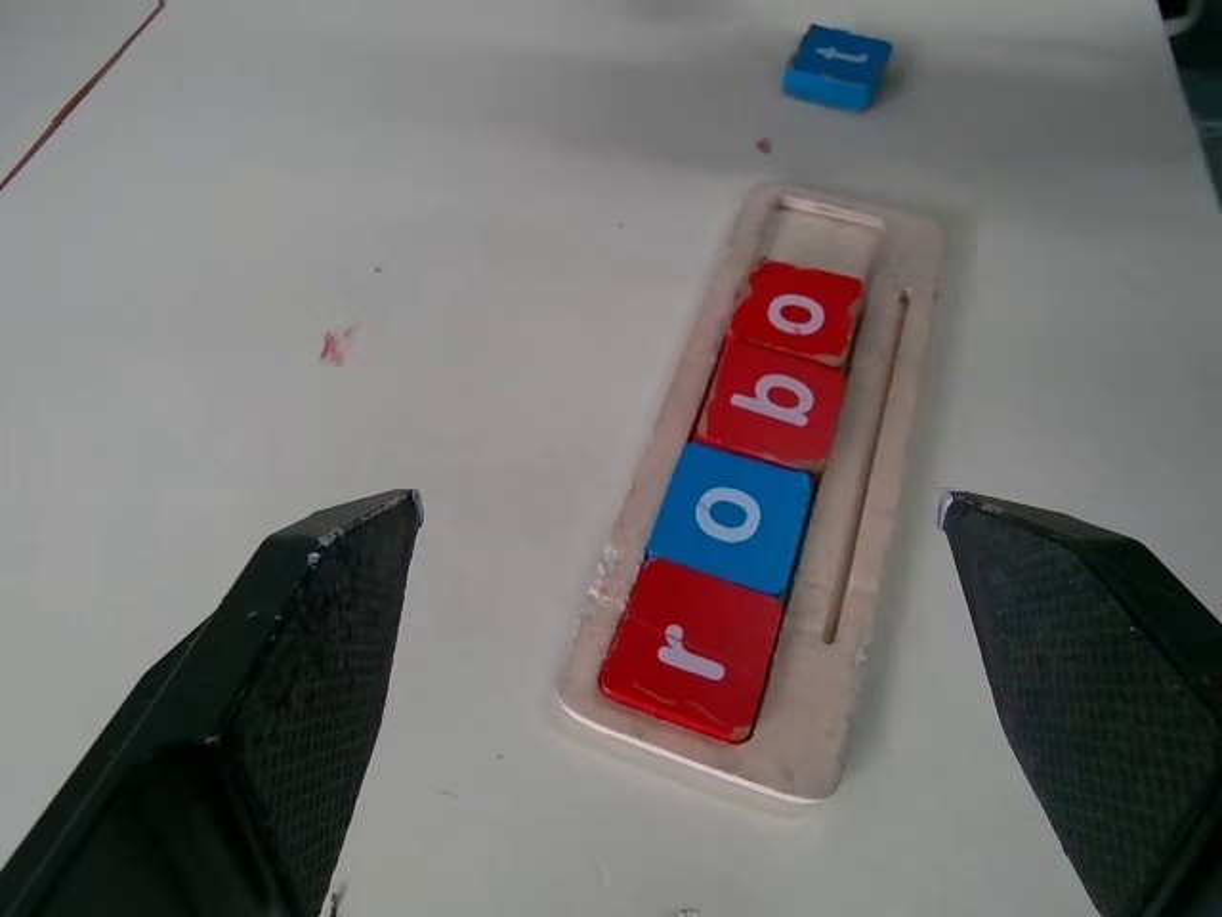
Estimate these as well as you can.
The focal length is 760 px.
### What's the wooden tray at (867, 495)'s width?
6.1cm

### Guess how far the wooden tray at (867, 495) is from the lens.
17.7cm

